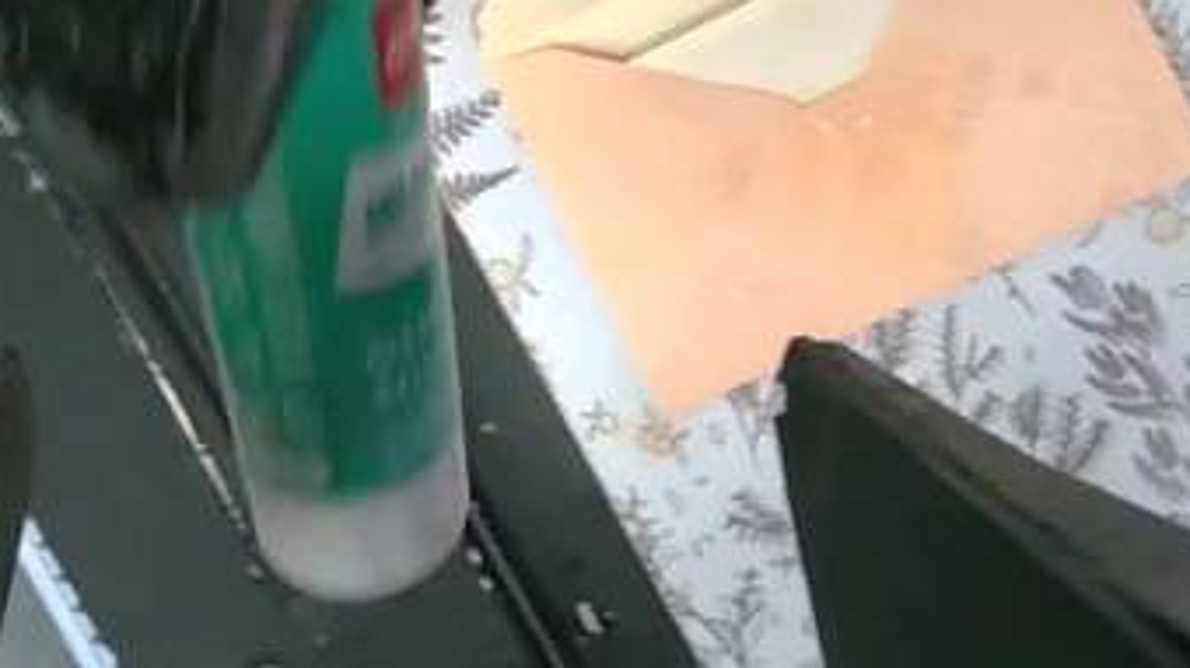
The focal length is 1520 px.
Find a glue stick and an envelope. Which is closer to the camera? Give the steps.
Glue stick: at (316, 253), depth ≈ 10.6 cm
Envelope: at (824, 57), depth ≈ 41.0 cm
Compare the depths: 10.6 < 41.0
Closer: glue stick
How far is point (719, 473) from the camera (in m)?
0.43
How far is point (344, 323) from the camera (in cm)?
11.1
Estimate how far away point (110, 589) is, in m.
0.46
